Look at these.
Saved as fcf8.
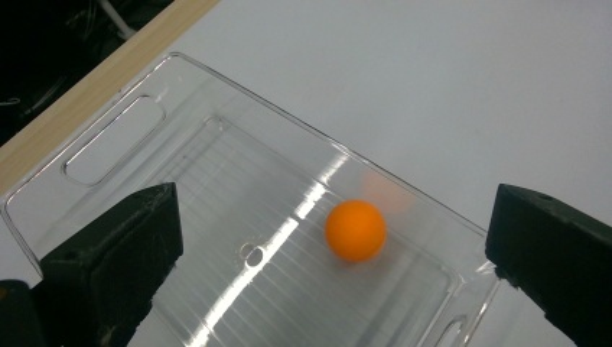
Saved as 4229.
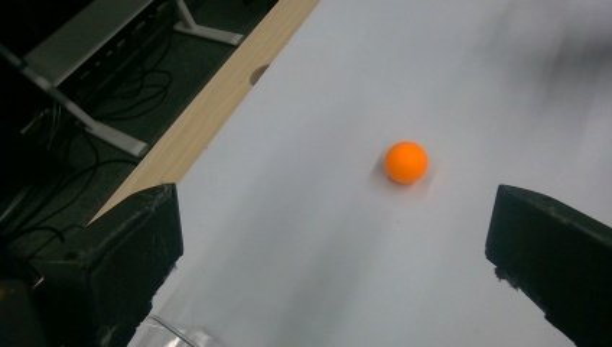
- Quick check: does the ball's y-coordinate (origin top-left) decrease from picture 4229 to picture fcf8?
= no
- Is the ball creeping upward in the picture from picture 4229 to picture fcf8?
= no
